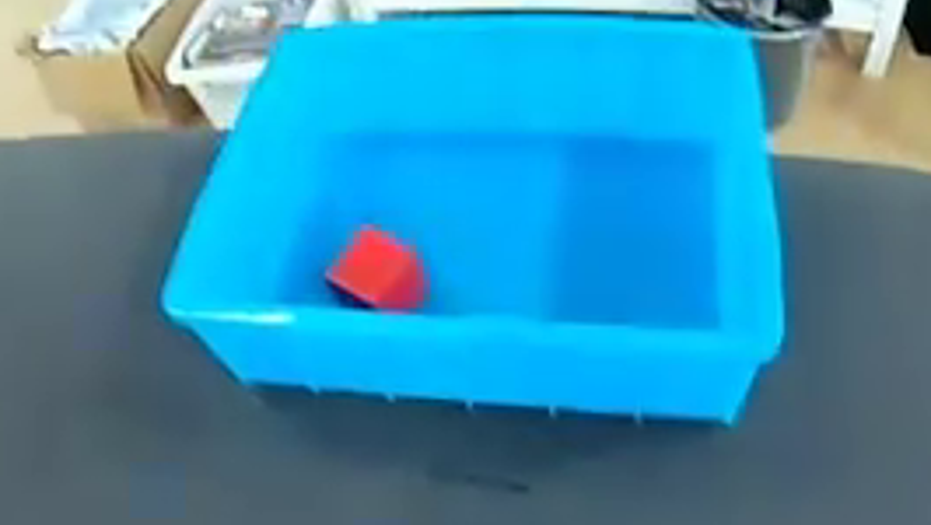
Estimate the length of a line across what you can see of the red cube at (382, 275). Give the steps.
Physical size ≈ 3.9 cm
Edges: (345, 253), (423, 300)
Apparent size = sqrt((423 - 345)^2 + (300 - 253)^2) = 91 px
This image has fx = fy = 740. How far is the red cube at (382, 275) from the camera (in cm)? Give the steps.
Depth = focal length * physical size / apparent size = 740 * 3.9 / 91 = 31.7 cm
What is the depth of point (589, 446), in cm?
28.9
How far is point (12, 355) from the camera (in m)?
0.332
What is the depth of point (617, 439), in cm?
28.9
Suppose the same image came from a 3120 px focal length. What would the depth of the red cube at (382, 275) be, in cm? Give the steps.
Depth = focal length * physical size / apparent size = 3120 * 3.9 / 91 = 133.7 cm
